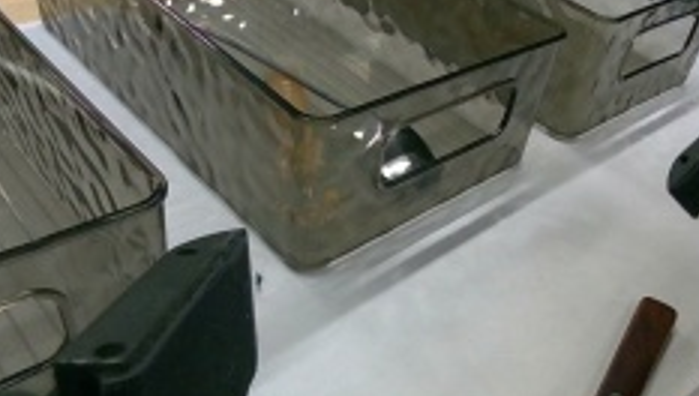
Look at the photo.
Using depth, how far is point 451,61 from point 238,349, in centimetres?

My estimate is 30.0 cm.

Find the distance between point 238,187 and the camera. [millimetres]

Roughly 281 mm.

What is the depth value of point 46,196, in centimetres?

It's roughly 29.1 cm from the lens.

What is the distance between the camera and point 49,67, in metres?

Around 0.230 m.

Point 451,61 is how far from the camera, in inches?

Roughly 14.4 in.

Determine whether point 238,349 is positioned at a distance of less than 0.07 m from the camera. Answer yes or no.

No

